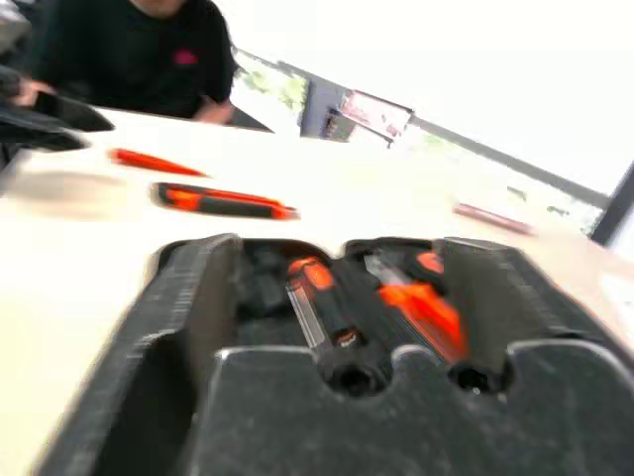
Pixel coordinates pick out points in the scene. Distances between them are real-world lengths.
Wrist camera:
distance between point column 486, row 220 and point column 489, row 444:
63.5 centimetres.
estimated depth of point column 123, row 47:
94.4 centimetres.
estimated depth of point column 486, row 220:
62.2 centimetres.
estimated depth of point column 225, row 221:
41.6 centimetres.
